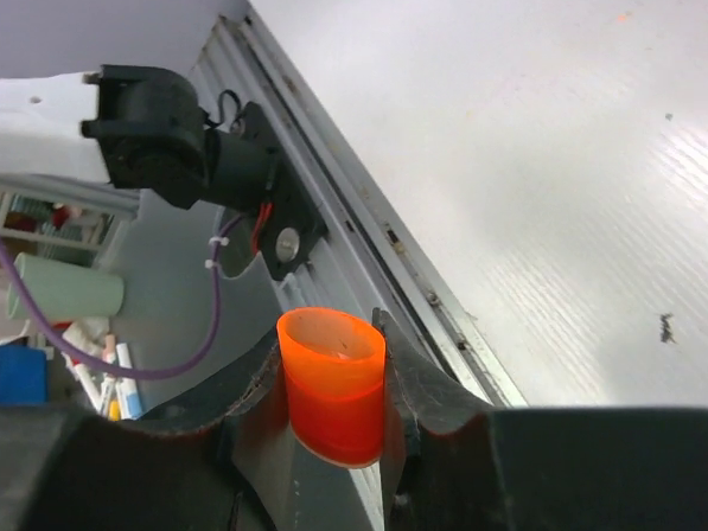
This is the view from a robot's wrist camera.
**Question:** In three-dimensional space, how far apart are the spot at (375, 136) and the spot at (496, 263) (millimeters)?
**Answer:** About 141 millimeters.

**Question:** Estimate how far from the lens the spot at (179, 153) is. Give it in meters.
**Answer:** Looks like 0.328 meters.

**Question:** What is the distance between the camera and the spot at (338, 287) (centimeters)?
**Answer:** Estimated at 34.0 centimeters.

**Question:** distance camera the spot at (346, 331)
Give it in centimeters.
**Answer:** 12.6 centimeters, roughly.

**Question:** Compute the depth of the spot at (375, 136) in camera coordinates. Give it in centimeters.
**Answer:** The spot at (375, 136) sits about 33.9 centimeters away.

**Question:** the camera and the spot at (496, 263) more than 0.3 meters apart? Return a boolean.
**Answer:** False

